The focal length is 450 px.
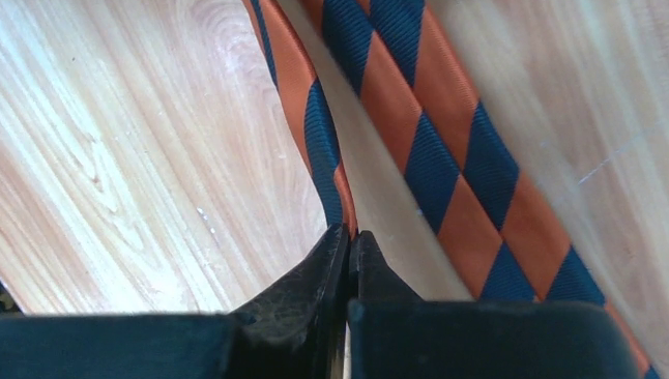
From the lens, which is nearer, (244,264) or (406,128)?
(406,128)

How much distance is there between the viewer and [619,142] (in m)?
0.146

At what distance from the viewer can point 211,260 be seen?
198mm

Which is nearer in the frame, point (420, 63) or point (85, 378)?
point (85, 378)

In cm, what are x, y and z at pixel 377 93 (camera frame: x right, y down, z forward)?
(1.5, -3.4, 15.6)

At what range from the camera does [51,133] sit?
0.649 feet

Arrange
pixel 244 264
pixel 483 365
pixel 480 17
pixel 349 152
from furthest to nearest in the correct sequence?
pixel 244 264
pixel 349 152
pixel 480 17
pixel 483 365

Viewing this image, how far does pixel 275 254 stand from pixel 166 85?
0.081 m

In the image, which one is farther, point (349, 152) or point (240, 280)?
point (240, 280)

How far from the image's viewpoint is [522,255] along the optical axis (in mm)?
160

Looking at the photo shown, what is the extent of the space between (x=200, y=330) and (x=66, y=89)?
192mm

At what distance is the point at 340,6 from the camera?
0.149m

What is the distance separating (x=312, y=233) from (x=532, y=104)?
3.85 inches

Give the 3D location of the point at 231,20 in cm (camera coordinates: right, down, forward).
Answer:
(-3.8, -6.3, 16.6)

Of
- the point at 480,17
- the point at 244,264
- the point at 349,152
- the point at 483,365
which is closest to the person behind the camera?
the point at 483,365

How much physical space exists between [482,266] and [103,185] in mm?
163

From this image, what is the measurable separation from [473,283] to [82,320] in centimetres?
15.6

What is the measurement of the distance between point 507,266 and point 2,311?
0.249m

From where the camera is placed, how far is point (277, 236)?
18.8 centimetres

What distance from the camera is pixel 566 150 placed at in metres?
0.151

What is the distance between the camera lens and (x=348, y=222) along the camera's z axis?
0.148 metres

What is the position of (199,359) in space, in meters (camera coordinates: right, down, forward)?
(-0.010, 0.013, 0.034)

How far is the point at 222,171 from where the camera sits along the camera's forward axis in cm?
18.5
